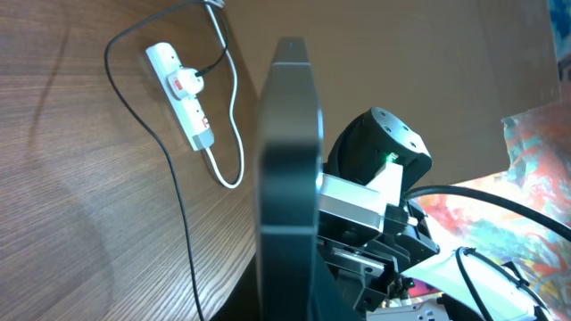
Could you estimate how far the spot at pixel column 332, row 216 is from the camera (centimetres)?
Approximately 15.7 centimetres.
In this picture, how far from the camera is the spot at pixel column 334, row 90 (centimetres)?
Approximately 87.5 centimetres.
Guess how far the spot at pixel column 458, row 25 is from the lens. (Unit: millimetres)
Approximately 741 millimetres.
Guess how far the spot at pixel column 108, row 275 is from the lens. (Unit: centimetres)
Approximately 34.2 centimetres.
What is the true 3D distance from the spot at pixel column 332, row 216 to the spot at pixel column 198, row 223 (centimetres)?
Approximately 40.9 centimetres.
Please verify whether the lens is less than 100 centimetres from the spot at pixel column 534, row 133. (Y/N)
N.
